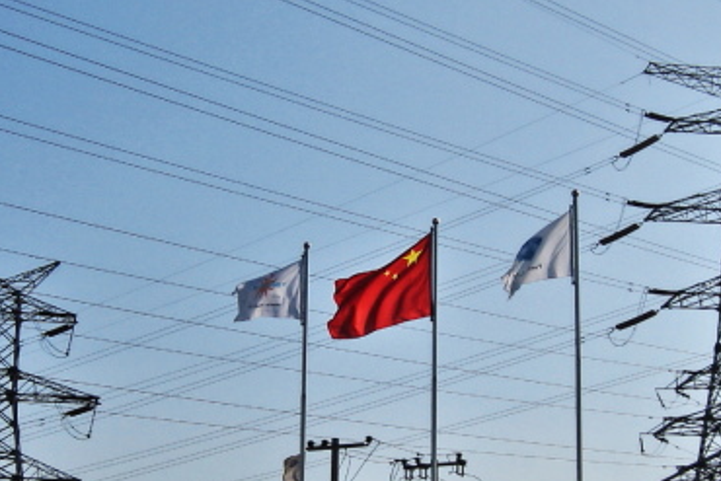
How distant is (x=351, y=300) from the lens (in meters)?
29.1

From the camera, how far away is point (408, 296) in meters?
28.2

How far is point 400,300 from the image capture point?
93.0 ft

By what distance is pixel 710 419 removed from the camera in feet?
126

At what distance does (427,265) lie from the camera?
28132 mm

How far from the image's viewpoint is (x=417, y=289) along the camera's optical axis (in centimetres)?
2813

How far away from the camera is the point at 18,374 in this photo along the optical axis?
39969 millimetres

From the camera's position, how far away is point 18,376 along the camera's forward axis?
39935mm

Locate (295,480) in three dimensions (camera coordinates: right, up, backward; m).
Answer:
(-1.17, -4.31, -28.12)

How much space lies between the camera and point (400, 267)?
2849cm
